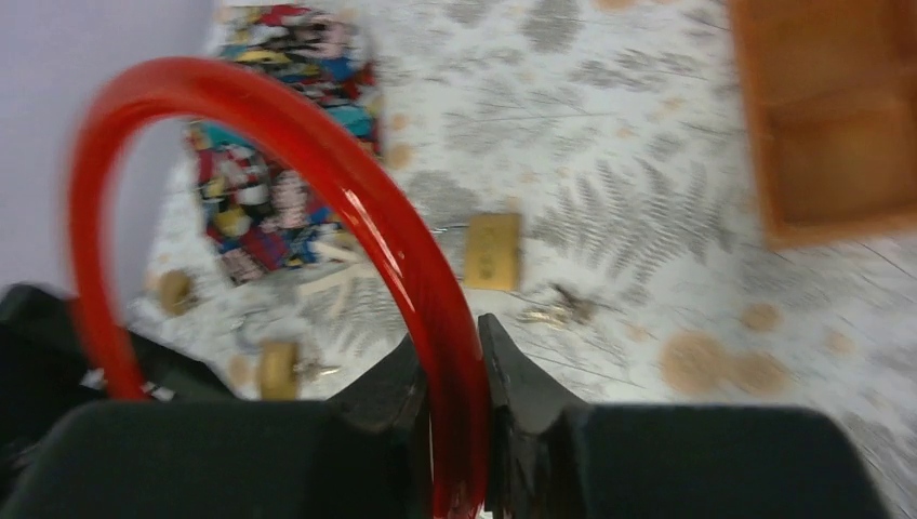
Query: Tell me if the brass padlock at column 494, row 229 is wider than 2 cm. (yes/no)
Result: Yes
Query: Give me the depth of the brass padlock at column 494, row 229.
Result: Approximately 40.9 cm.
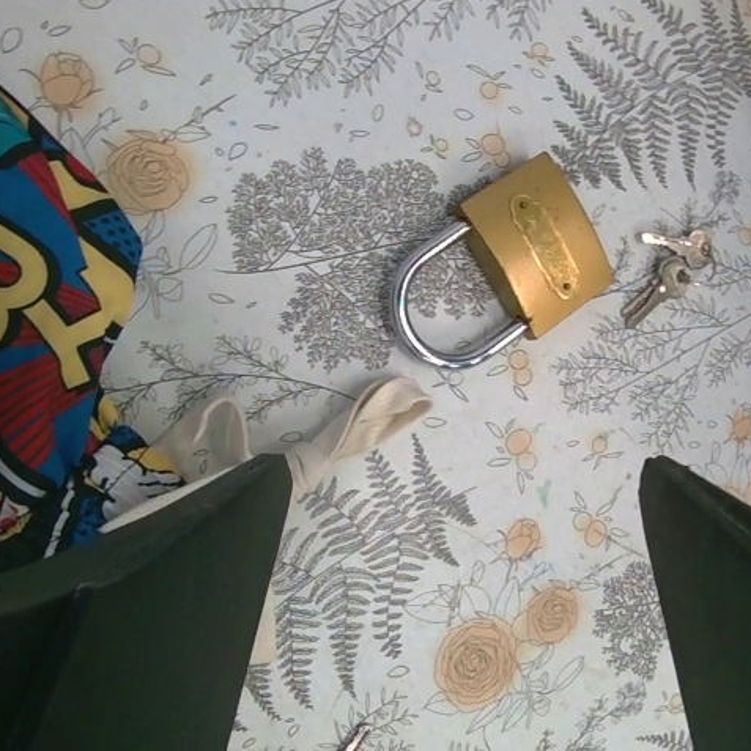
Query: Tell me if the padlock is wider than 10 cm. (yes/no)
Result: No
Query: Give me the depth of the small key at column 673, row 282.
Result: Approximately 33.3 cm.
